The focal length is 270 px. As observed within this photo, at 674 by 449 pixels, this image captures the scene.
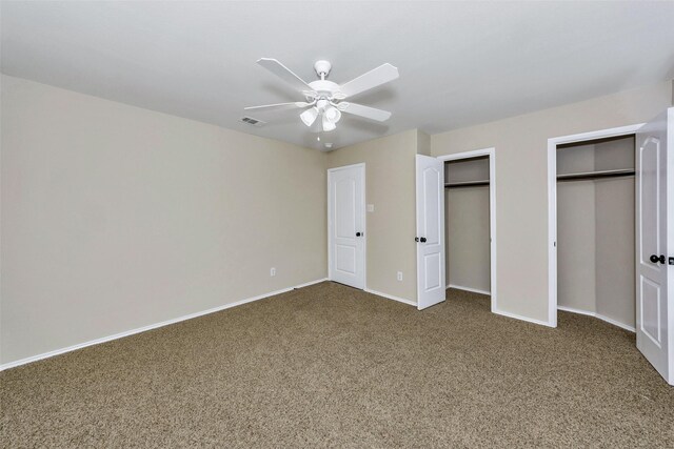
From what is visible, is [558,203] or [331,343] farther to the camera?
[558,203]

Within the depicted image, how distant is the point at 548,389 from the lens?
1975 millimetres

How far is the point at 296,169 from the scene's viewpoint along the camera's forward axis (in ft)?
15.0

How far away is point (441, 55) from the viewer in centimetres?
200

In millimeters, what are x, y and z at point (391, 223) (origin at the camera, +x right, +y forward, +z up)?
(805, 4051, 16)

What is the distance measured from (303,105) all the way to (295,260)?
3.00 meters

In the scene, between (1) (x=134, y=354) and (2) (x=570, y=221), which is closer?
(1) (x=134, y=354)

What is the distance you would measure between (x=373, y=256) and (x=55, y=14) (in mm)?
3910

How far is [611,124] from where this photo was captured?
2.72 metres

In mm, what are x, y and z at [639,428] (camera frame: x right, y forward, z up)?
(1788, 1611, -1207)

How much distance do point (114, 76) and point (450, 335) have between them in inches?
155

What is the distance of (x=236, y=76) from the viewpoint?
2.27m

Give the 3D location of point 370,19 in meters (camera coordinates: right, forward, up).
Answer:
(0.20, 1.62, 1.22)

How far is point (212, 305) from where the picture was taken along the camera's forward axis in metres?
3.58

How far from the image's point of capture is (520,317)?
10.7 feet

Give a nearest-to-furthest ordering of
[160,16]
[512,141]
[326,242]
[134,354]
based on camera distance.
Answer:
[160,16] → [134,354] → [512,141] → [326,242]

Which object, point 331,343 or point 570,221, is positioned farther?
point 570,221

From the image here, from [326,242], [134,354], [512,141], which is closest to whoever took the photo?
[134,354]

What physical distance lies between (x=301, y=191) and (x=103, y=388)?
3.36m

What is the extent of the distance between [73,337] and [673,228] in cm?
516

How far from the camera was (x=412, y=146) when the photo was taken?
12.3ft

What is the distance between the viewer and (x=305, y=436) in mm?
1592

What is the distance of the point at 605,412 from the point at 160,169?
4382mm
